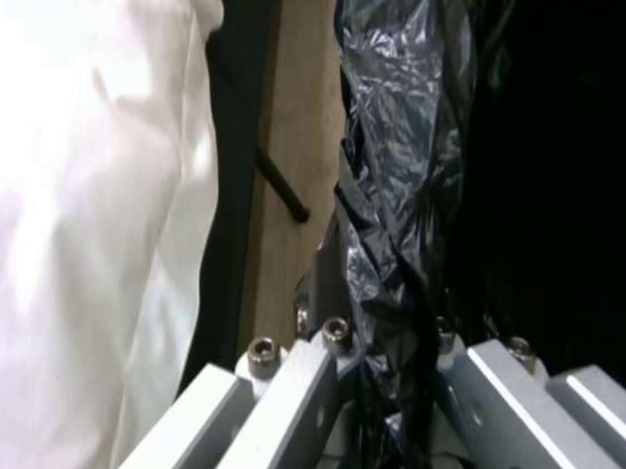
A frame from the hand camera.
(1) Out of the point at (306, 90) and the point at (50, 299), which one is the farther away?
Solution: point at (306, 90)
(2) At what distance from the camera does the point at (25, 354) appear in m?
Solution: 0.176
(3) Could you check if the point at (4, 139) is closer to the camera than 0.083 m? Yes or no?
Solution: no
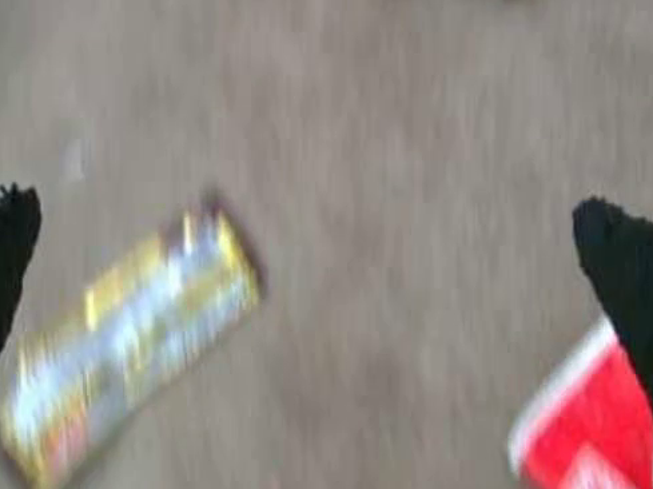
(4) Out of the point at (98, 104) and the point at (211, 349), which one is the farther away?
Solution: point at (98, 104)
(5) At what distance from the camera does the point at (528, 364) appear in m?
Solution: 0.409
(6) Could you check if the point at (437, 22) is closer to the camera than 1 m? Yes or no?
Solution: yes
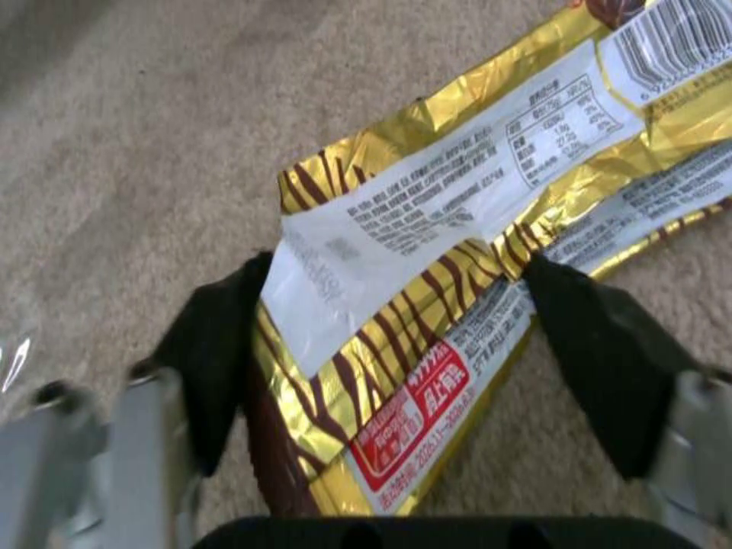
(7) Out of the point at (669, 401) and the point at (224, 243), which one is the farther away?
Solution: point at (224, 243)
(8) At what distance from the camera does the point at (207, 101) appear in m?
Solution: 0.176
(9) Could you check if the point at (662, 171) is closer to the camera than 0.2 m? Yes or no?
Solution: yes
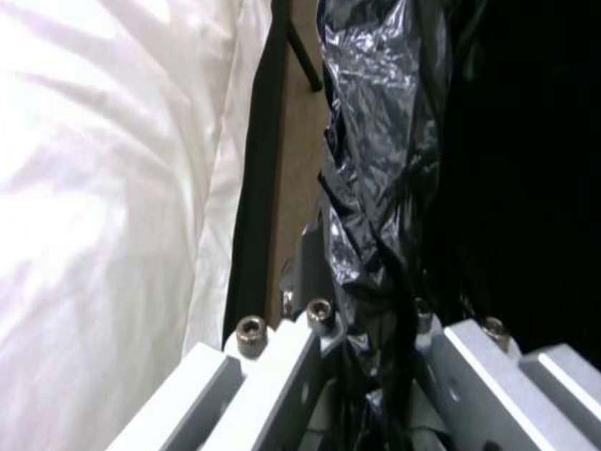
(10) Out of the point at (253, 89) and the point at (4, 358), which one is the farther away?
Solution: point at (253, 89)
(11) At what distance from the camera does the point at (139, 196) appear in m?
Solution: 0.241
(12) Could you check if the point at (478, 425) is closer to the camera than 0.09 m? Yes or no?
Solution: yes
